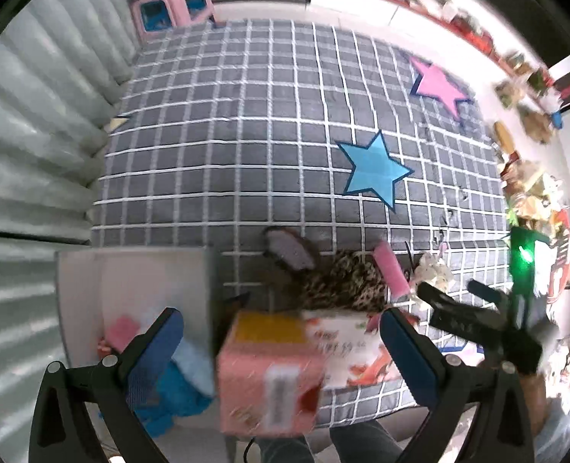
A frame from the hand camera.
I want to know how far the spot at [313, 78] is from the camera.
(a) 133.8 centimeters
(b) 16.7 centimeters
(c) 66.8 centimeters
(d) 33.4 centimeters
(d) 33.4 centimeters
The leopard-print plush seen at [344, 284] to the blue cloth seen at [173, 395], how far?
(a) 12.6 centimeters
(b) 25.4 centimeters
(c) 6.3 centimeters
(b) 25.4 centimeters
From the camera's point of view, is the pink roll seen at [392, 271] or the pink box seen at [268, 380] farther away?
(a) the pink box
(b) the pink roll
(b) the pink roll
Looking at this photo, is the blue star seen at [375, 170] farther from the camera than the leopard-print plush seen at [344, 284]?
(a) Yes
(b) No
(a) Yes
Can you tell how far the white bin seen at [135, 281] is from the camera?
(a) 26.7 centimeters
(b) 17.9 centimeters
(a) 26.7 centimeters
